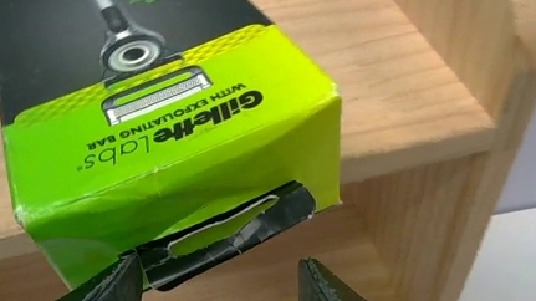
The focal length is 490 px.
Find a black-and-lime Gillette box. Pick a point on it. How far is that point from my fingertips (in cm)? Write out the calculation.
Where the fingertips would meet: at (220, 266), depth ≈ 14.9 cm
Black-and-lime Gillette box: at (172, 126), depth ≈ 14.0 cm
Forward = object depth − fingertip depth = 14.0 − 14.9 = -0.9 cm
Right of the fingertips ≈ -1.4 cm
Down from the fingertips ≈ -4.1 cm
Total distance = √(forward² + right² + down²) = √((-0.9)² + (-1.4)² + (-4.1)²) = 4.4 cm
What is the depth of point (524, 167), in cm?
61.7
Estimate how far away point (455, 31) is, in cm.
21.1
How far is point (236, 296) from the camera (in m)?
0.41
